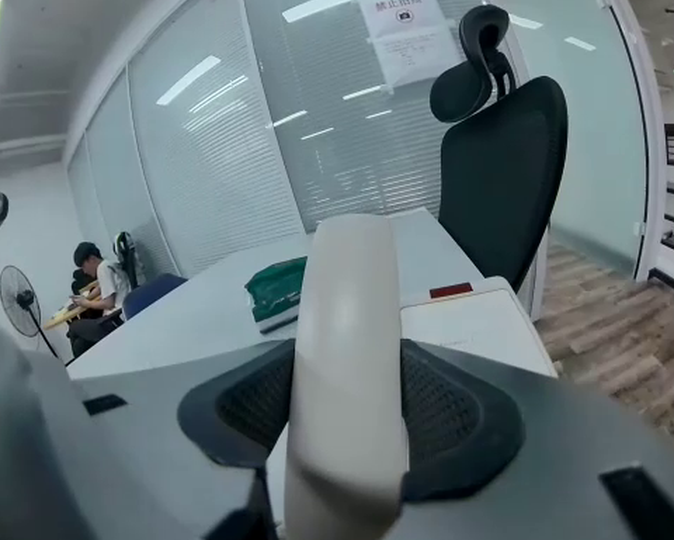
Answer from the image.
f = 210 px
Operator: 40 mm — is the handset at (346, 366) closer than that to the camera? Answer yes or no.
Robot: no
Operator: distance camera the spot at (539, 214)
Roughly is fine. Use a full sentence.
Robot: Measured from the camera, the spot at (539, 214) is 169 mm away.
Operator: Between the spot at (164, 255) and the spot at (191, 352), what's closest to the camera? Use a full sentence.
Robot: Between the spot at (164, 255) and the spot at (191, 352), the one more in the foreground is the spot at (191, 352).
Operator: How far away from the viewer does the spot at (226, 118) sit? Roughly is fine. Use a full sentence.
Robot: In camera coordinates, the spot at (226, 118) has a depth of 815 mm.
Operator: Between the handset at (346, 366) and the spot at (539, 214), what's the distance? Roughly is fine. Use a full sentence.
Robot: The direct distance between the handset at (346, 366) and the spot at (539, 214) works out to 250 mm.
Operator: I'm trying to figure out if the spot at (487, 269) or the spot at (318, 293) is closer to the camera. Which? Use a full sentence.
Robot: In this photo, of the spot at (487, 269) and the spot at (318, 293), the one closer to the camera is the spot at (318, 293).
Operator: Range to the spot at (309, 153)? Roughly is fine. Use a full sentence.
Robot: From where the picture was taken, the spot at (309, 153) is about 820 mm away.
